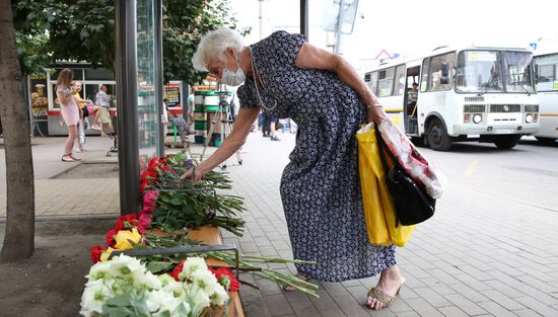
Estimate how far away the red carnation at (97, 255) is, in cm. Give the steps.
Edges: (96, 245), (96, 262)
Physical size ≈ 7.4 cm
Size in the image = 262 − 245 = 17 px
Focal length ≈ 480 px
Depth = focal length × physical size / size in the image = 480 × 7.4 / 17 = 208.9 cm
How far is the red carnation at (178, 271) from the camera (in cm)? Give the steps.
Edges: (184, 259), (177, 280)
Physical size ≈ 8.2 cm
Size in the image = √((184 − 177)² + (280 − 259)²) = 22 px
Depth = focal length × physical size / size in the image = 480 × 8.2 / 22 = 178.9 cm
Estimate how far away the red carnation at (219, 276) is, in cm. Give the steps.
Edges: (209, 267), (238, 290)
Physical size ≈ 14.0 cm
Size in the image = √((238 − 209)² + (290 − 267)²) = 37 px
Depth = focal length × physical size / size in the image = 480 × 14.0 / 37 = 181.6 cm
